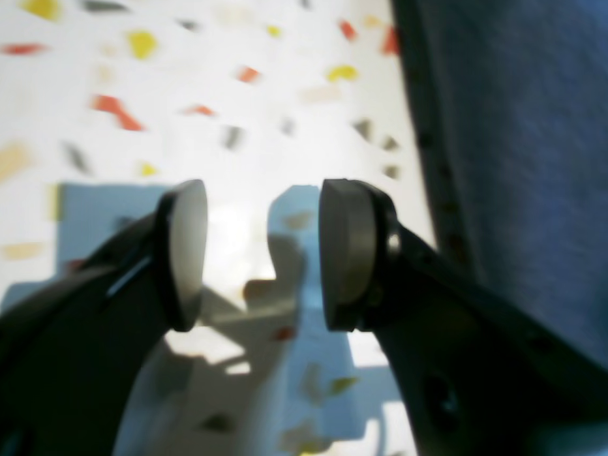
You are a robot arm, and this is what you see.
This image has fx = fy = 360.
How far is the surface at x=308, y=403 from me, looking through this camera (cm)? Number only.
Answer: 11.8
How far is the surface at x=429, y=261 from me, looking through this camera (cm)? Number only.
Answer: 8.1
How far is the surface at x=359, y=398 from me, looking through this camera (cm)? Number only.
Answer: 12.2
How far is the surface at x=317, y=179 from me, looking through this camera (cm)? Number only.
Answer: 12.9
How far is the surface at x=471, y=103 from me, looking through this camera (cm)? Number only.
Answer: 14.2
